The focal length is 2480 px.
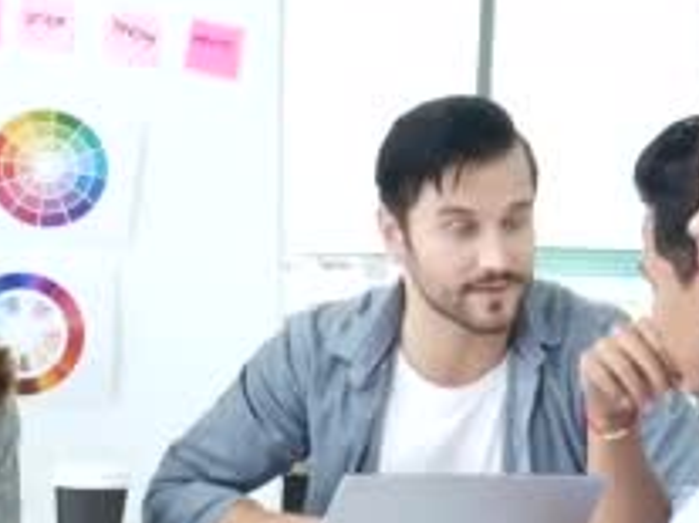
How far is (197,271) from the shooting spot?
4.03 metres

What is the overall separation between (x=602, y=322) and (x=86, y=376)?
1218 mm

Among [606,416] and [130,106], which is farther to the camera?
[130,106]

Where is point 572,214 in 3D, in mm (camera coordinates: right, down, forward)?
(649, -138, 7220)

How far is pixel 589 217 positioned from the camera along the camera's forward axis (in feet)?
23.7

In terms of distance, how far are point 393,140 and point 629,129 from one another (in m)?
4.29

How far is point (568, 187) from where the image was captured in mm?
7240

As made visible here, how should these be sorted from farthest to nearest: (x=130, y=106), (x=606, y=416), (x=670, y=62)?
(x=670, y=62) > (x=130, y=106) > (x=606, y=416)

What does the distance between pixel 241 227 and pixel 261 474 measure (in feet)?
3.41

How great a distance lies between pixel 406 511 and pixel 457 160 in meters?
0.92

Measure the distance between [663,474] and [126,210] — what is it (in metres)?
1.40

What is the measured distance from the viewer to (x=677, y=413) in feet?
9.40

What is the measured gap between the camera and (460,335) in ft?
10.00

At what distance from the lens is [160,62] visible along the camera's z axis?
4051 mm

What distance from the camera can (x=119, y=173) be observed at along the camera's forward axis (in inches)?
158

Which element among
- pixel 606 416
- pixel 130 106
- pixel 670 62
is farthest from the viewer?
pixel 670 62

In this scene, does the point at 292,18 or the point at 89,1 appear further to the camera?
the point at 292,18

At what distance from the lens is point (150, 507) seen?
2962 millimetres

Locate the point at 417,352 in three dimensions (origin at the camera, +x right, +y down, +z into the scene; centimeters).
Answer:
(8, 11, 308)

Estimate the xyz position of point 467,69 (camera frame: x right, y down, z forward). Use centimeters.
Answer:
(35, -58, 744)

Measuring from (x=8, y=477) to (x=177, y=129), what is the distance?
130cm

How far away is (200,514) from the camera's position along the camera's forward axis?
2.92 meters
